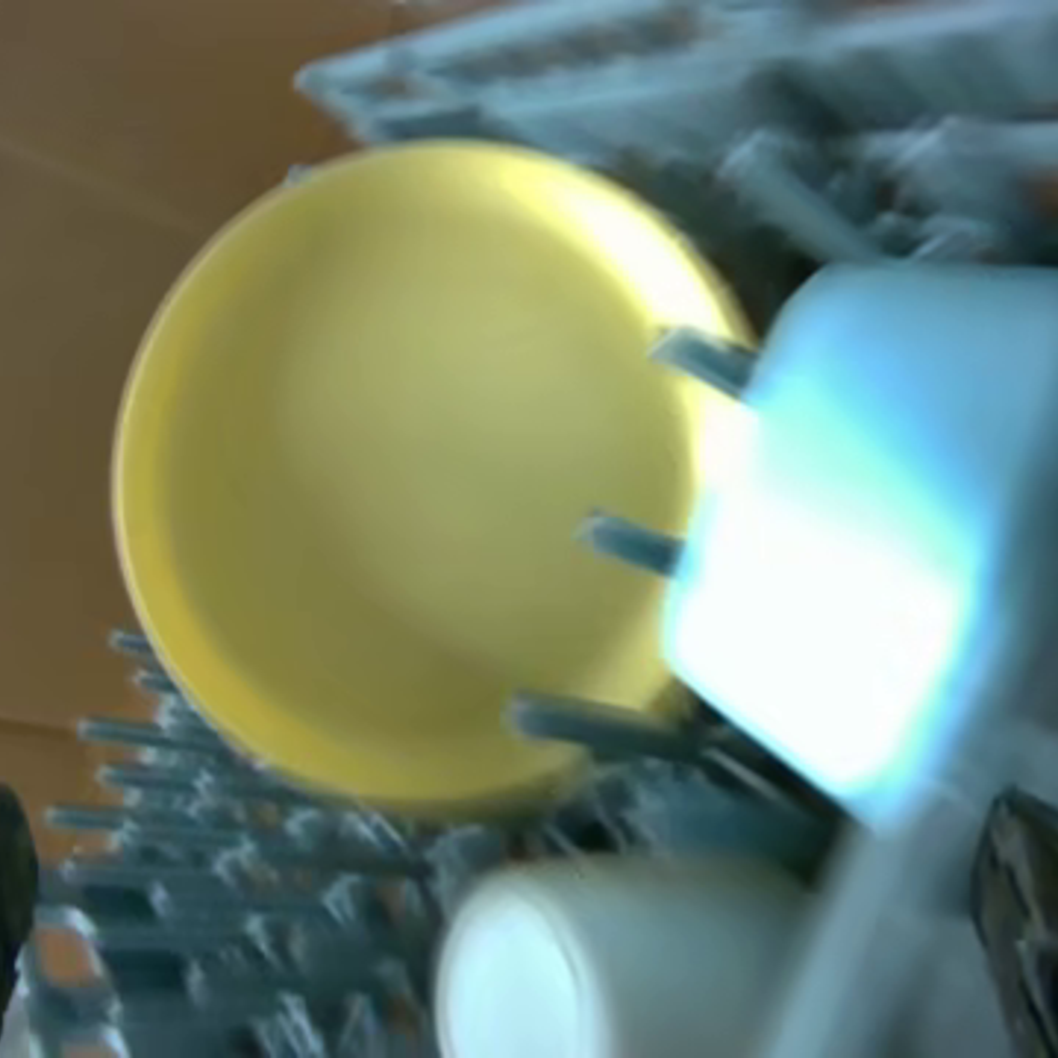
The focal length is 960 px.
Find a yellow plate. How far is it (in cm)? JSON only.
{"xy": [398, 401], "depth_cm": 29.6}
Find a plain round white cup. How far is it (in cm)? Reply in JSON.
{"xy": [612, 953], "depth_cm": 19.3}
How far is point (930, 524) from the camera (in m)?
0.17
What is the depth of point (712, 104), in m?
0.31
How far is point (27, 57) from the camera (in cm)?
60.2
